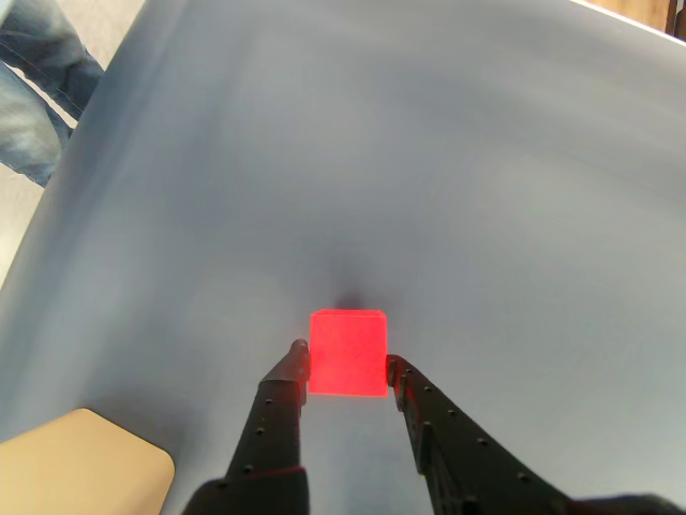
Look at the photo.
### Please report the distance between the lens and the dark grey table cover at pixel <449, 162>. [metres]
Don't guess: give null if it isn't shown.
0.19

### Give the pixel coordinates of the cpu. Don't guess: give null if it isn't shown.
null

